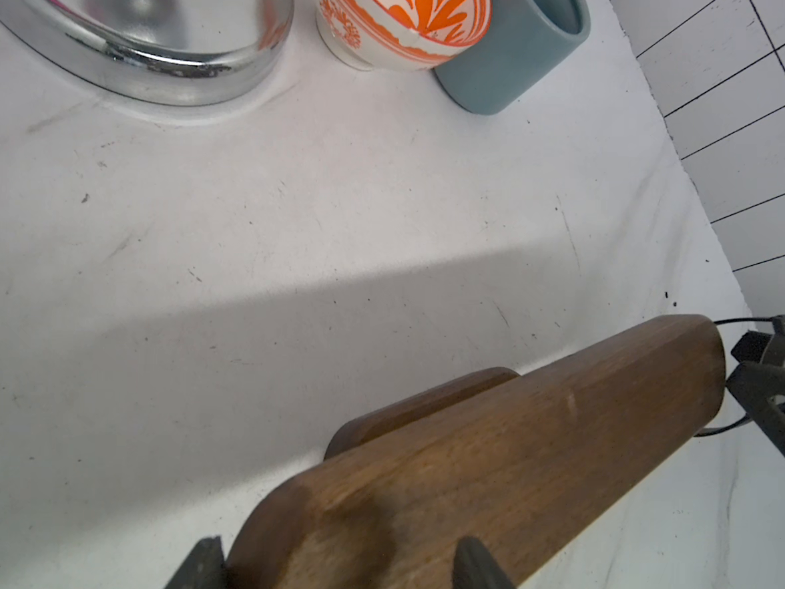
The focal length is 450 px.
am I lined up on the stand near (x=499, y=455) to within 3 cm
nope
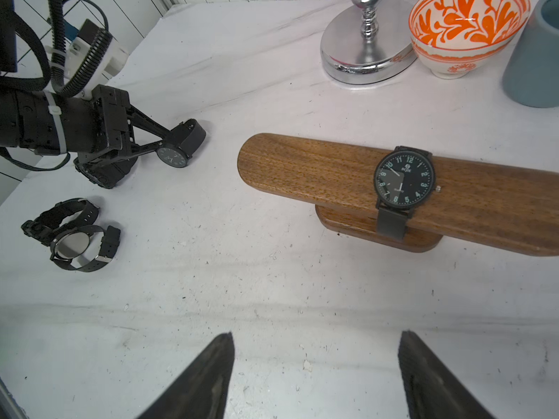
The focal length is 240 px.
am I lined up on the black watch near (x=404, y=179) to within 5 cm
nope
